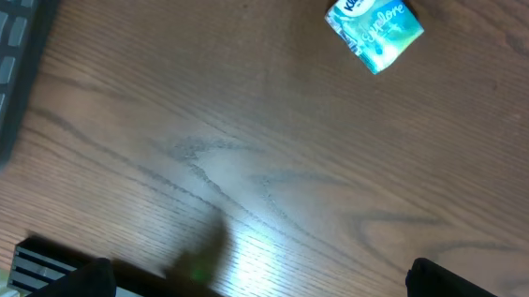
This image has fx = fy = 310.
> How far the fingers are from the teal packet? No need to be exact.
26 cm
